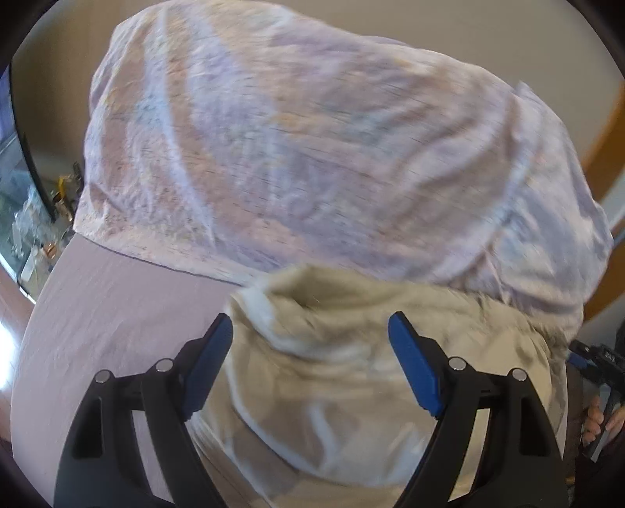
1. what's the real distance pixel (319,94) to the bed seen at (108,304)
31.7 cm
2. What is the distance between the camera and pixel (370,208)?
23.6 cm
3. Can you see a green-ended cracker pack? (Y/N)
N
